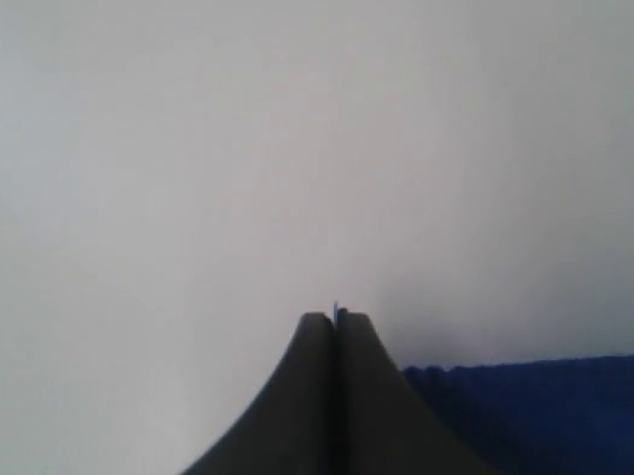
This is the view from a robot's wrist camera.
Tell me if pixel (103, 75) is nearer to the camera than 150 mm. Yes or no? No
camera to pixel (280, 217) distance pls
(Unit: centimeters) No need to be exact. Approximately 18 cm
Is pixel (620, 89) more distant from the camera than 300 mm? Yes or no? No
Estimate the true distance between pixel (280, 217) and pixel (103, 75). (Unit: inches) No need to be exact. Approximately 4 in
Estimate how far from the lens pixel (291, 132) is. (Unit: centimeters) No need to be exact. Approximately 19 cm
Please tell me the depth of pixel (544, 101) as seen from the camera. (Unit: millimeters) Approximately 185 mm
